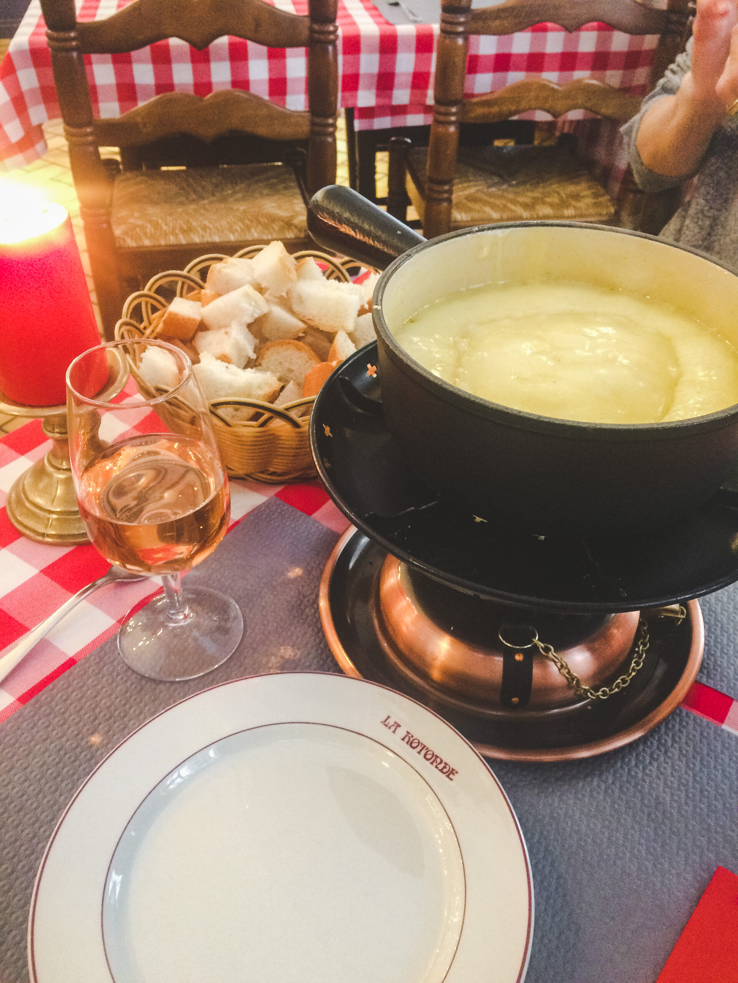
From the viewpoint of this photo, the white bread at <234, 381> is 0.594 m away.
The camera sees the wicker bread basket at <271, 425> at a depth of 0.546 m.
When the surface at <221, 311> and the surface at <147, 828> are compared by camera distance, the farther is the surface at <221, 311>.
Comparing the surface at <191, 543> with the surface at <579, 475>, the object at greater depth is the surface at <191, 543>.
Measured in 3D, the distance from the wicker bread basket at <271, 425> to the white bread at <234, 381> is 0.065 m.
